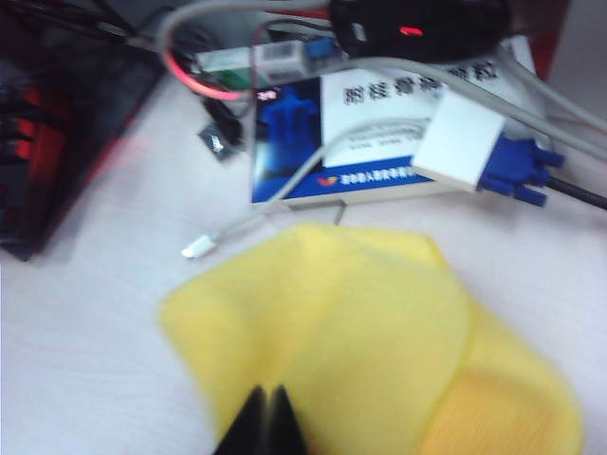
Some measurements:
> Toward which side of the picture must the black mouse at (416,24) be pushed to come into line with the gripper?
left
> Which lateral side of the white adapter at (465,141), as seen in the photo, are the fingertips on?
left
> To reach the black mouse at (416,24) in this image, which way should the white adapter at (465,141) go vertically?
up
